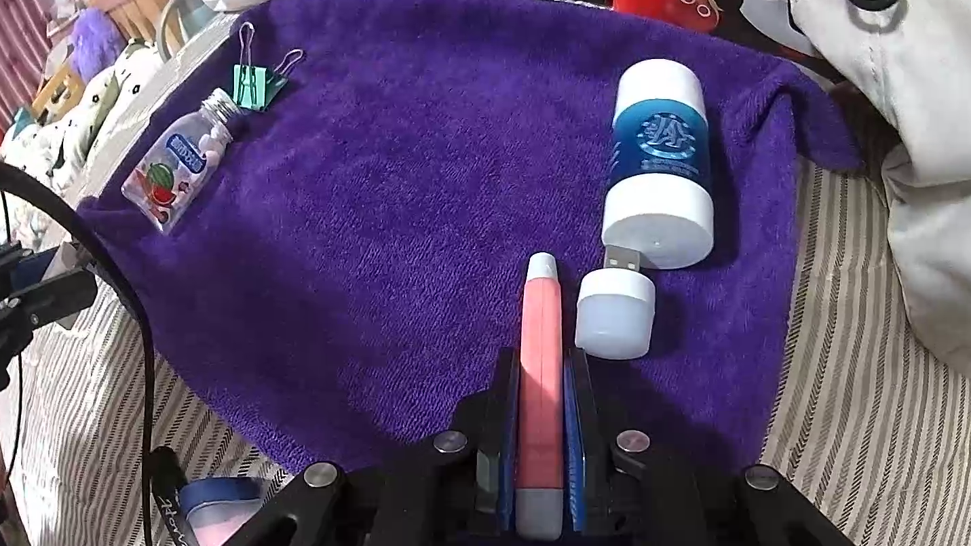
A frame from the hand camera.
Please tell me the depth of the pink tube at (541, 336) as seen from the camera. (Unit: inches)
Estimated at 4.7 inches.
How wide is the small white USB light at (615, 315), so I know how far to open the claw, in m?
It measures about 0.022 metres.
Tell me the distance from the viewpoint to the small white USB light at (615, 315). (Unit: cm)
The small white USB light at (615, 315) sits about 11.5 centimetres away.
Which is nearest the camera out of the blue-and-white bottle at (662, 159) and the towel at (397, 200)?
The blue-and-white bottle, by the look of it.
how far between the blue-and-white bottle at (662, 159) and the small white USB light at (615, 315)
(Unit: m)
0.050 metres
